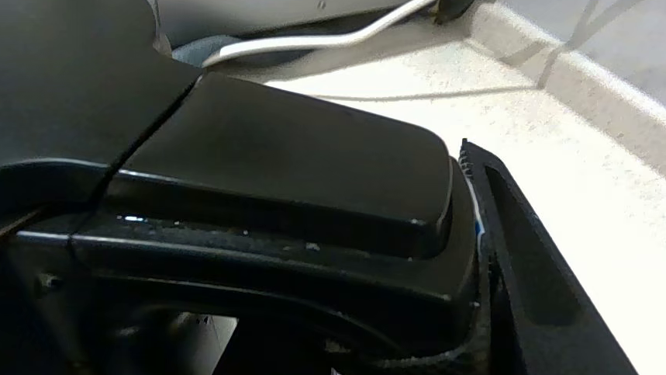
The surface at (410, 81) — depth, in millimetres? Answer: 501 millimetres.
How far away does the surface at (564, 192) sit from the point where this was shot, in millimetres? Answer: 397 millimetres.
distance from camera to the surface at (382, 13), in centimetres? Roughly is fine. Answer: 55 centimetres.
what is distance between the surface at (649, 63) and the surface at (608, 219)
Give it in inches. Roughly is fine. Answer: 6 inches.
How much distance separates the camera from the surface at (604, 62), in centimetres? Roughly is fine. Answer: 46 centimetres.
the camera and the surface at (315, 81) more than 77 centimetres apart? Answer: No.
